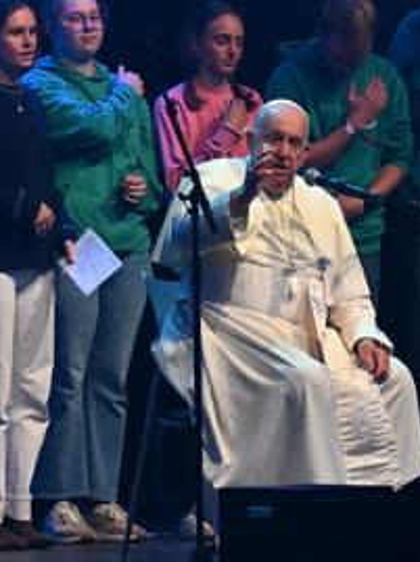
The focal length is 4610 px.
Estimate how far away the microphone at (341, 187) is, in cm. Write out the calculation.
Opposite edges: (300, 170), (380, 201)
Real size across the view ≈ 30.8 cm
Apparent size = √((380 - 300)² + (201 - 170)²) = 86 px
Depth = focal length × real size / apparent size = 4610 × 30.8 / 86 = 1651.0 cm
